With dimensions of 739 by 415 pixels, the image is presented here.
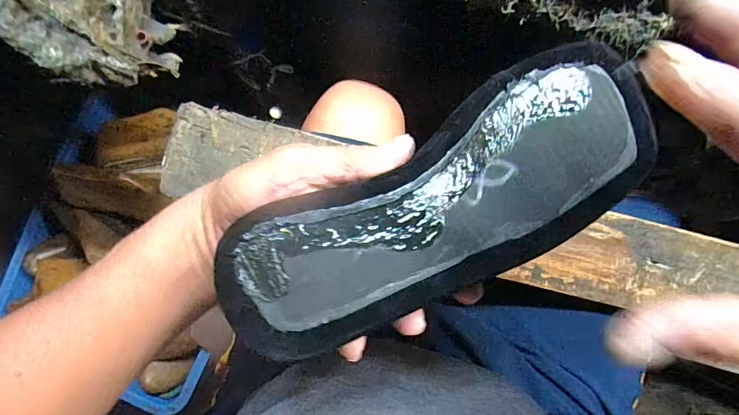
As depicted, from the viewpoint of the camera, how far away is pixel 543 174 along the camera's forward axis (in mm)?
244

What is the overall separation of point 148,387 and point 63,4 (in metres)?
0.60

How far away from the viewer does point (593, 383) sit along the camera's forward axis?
405 millimetres

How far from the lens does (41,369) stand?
231mm

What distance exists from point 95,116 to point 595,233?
795 millimetres

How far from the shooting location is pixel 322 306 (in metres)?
0.20

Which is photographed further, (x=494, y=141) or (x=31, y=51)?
(x=31, y=51)

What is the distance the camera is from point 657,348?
15.4 cm

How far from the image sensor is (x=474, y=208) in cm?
22.9

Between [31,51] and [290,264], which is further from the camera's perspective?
[31,51]

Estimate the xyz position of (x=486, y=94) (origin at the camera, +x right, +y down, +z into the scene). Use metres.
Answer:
(0.068, -0.065, 0.242)

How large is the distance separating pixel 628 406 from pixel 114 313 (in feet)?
1.52

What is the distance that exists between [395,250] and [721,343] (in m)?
0.13

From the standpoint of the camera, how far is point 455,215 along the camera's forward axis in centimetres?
22.5

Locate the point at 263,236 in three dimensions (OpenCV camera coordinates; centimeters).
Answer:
(-5.1, 1.4, 20.2)

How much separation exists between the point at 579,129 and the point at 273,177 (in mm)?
180

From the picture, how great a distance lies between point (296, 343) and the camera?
0.652 feet

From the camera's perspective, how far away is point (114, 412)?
97.1 centimetres

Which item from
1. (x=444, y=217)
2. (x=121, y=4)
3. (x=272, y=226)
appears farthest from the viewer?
(x=121, y=4)

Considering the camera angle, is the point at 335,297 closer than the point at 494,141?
Yes

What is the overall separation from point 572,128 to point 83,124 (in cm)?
78.2

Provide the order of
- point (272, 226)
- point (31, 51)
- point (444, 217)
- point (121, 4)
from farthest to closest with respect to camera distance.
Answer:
point (121, 4) > point (31, 51) > point (444, 217) > point (272, 226)

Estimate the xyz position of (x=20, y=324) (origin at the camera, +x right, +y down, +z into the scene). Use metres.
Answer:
(-0.202, 0.067, 0.243)
